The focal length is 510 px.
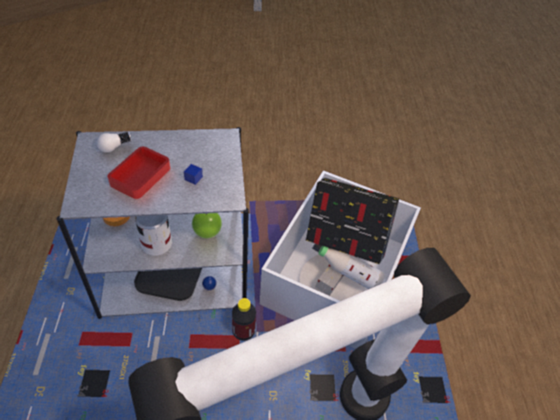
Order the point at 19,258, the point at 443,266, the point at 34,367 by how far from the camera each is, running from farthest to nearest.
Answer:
the point at 19,258
the point at 34,367
the point at 443,266

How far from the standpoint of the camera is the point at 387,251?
154.9cm

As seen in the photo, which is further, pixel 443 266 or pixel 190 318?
pixel 190 318

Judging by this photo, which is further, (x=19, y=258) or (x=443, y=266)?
(x=19, y=258)

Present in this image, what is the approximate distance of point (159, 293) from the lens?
1.388 meters

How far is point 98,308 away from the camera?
4.314 feet

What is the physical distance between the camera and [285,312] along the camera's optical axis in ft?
4.503

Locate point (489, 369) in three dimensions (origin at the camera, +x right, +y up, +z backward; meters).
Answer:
(0.864, -0.658, -2.107)

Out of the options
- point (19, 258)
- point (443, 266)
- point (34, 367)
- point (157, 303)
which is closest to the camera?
point (443, 266)

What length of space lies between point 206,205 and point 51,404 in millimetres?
608

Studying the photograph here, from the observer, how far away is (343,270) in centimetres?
136.9

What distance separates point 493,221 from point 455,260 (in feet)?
1.187

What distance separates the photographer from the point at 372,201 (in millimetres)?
1283

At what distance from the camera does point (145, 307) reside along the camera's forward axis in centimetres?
137.2

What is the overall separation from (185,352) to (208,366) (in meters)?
0.532

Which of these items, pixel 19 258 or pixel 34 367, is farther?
pixel 19 258

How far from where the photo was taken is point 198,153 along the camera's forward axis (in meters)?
1.196

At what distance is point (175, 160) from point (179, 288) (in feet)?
1.341

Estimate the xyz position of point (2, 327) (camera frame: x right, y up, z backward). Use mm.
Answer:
(-1138, -482, -2095)

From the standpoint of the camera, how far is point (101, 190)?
1102mm

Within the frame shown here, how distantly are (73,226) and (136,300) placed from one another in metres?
0.344

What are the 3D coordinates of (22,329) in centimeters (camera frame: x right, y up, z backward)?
(-66.3, -30.7, -131.4)

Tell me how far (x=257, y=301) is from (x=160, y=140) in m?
0.511
